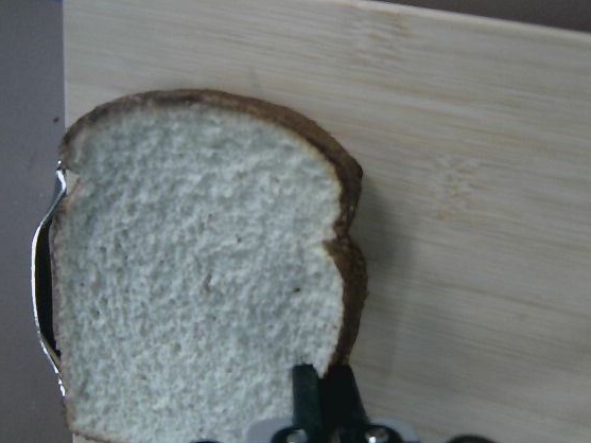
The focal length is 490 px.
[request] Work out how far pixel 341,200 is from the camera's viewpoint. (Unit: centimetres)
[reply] The camera is 13.2 centimetres from pixel 341,200.
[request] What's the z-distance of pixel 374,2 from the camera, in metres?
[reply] Maybe 0.130 metres.
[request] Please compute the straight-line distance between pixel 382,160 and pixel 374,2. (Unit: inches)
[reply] Around 1.7 inches, point to point.
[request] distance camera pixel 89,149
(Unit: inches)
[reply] Approximately 5.6 inches.
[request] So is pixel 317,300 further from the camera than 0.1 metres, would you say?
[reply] Yep.
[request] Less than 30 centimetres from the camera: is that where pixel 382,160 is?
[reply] Yep.
